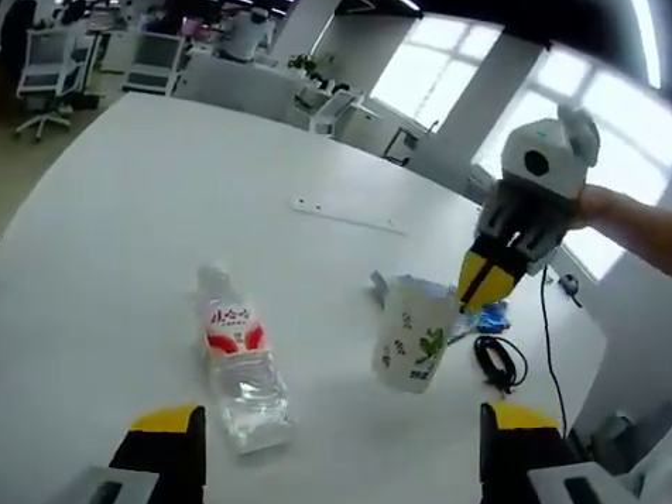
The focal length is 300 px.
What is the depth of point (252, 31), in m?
1.78
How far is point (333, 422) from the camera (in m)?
0.26
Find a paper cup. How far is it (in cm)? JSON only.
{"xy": [421, 315], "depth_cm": 21.4}
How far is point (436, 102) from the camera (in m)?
3.15
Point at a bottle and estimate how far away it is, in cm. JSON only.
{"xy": [244, 380], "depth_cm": 20.3}
